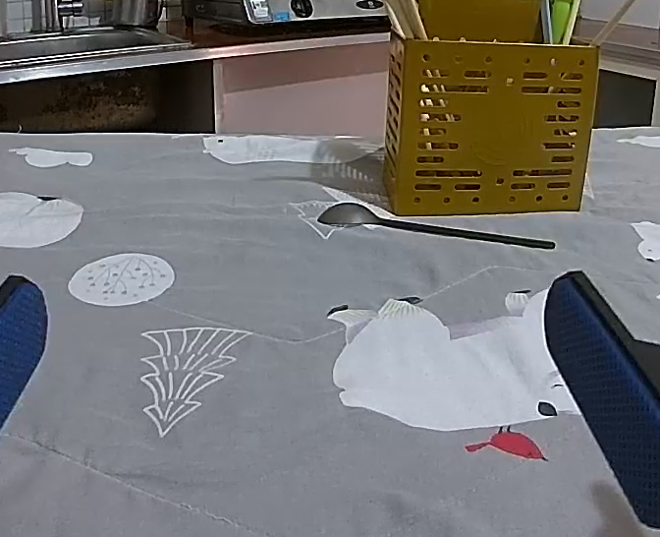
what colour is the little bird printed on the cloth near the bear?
The little bird is red.
Can you measure the black spoon located at (430, 225) to the spot at pixel (213, 495), in mm? Format: JSON
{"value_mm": 262}
What's the distance to the yellow slotted utensil holder located at (491, 127) from the camera position, in mm? Format: JSON
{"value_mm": 416}
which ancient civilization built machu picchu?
the inca
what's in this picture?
A dark spoon lies on a grey patterned cloth next to a mustard-yellow slotted holder with utensils in it, with a gripper's blue fingers at the sides.
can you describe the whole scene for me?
A table is covered with a grey cloth printed with white animals, trees and a red bird, and a dark spoon lies on it beside a yellow slotted utensil holder. Behind it there's a counter with a metal sink on the left and an appliance with knobs. Two blue and black gripper fingers reach in from the left and right edges.
